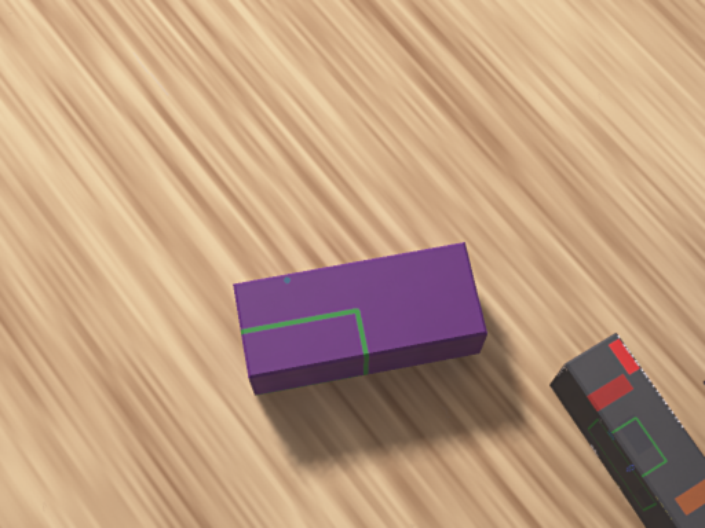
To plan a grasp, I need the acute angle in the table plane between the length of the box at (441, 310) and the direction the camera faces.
79 deg
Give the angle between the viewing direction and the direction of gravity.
20 deg
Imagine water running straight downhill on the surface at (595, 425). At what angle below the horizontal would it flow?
90 deg
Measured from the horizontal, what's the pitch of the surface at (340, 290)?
0 deg
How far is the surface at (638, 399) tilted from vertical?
90 deg
